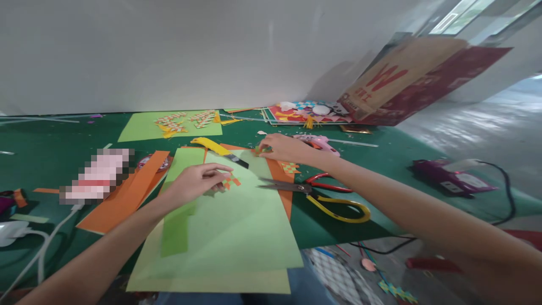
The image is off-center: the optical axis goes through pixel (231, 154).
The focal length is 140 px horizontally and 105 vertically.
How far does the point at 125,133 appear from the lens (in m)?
0.415

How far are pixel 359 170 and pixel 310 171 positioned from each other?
0.345ft

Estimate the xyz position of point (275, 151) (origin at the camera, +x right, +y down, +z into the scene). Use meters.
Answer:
(0.093, -0.008, 0.288)

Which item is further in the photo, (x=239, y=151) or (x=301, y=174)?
(x=239, y=151)

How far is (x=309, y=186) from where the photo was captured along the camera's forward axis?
0.918 feet

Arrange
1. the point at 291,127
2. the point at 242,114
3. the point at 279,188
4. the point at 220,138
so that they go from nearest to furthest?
the point at 279,188
the point at 220,138
the point at 291,127
the point at 242,114

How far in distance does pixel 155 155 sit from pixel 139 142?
101 millimetres

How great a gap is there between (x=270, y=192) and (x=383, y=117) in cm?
48.8

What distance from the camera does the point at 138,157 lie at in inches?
13.36

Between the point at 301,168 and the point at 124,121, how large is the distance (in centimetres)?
58.3

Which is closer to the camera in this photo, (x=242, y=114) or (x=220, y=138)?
(x=220, y=138)

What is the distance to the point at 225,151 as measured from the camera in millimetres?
356

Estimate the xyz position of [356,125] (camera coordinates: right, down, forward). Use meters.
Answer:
(0.442, -0.136, 0.481)

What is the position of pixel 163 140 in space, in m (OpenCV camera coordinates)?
(-0.198, -0.053, 0.399)

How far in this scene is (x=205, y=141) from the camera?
1.240 ft

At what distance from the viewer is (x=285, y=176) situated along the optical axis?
1.007ft

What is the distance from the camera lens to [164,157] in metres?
0.337

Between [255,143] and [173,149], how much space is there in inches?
9.02

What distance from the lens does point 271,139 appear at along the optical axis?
30.1 centimetres

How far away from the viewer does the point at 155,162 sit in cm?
32.4

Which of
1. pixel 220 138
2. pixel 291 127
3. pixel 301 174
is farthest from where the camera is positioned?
pixel 291 127

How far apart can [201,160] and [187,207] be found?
0.462 ft

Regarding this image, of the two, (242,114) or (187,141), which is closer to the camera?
(187,141)
